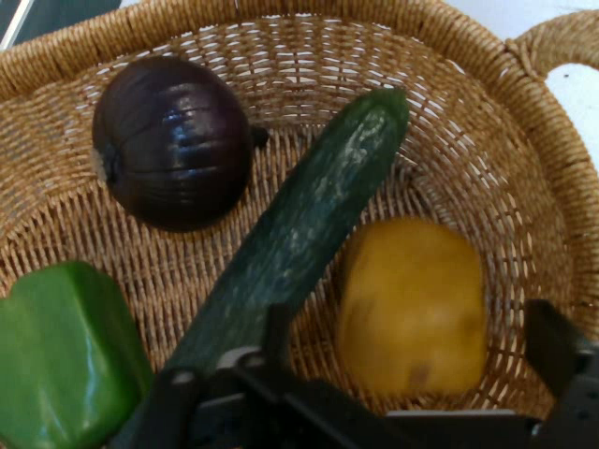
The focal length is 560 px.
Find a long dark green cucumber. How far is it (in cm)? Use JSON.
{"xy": [299, 224], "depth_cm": 25.2}
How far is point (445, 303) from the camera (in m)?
0.233
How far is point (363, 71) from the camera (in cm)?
28.2
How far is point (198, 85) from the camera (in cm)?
24.7
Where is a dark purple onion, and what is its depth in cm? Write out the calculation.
Location: (173, 141)
Endpoints: (110, 82), (234, 205)
Size in the image = sqrt((234 - 110)^2 + (205 - 82)^2) = 175 px
Actual size ≈ 7.7 cm
Depth = focal length * actual size / size in the image = 560 * 7.7 / 175 = 24.6 cm
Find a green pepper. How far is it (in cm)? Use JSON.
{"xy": [66, 360], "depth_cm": 23.7}
